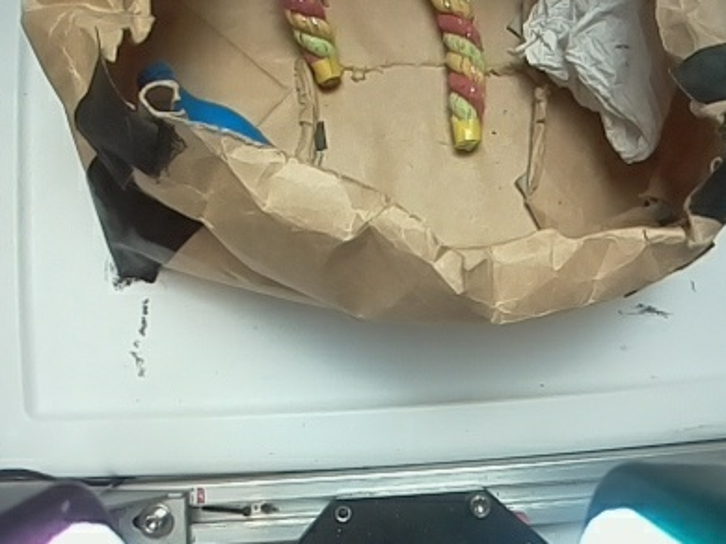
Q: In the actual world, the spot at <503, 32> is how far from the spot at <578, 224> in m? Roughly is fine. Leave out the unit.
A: 0.10
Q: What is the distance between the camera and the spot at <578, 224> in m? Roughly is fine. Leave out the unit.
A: 0.29
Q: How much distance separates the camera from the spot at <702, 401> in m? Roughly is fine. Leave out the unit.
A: 0.28
